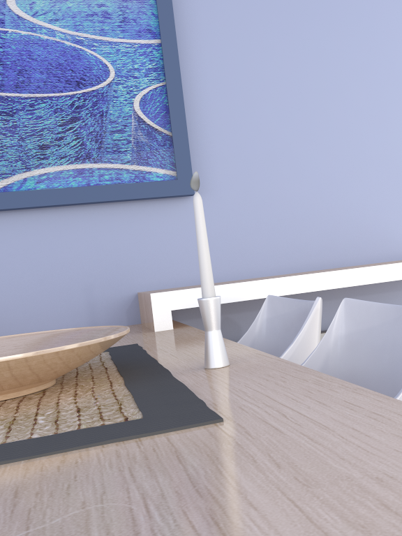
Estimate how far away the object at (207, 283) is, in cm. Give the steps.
Endpoints: (197, 172), (217, 367)
True size ≈ 34.7 cm
Size in the image = √((217 − 197)² + (367 − 172)²) = 196 px
Focal length ≈ 620 px
Depth = focal length × true size ÷ size in the image = 620 × 34.7 ÷ 196 = 109.8 cm
